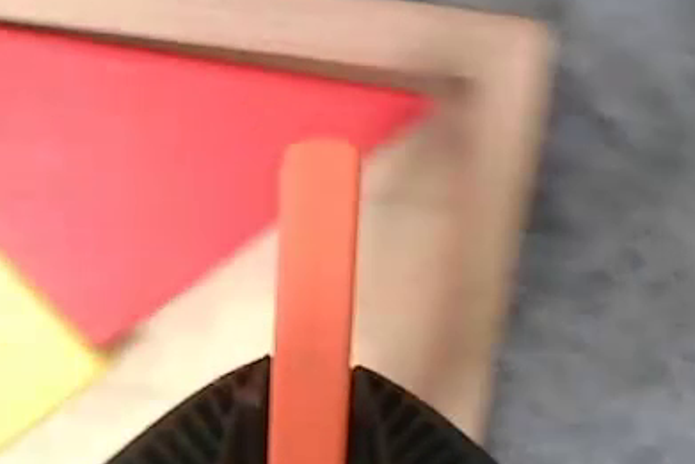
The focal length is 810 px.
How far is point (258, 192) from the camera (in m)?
0.124
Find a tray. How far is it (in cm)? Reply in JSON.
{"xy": [491, 64], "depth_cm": 12.0}
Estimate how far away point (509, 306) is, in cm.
14.4
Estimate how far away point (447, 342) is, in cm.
13.5
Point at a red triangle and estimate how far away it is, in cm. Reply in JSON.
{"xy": [84, 171], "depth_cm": 12.2}
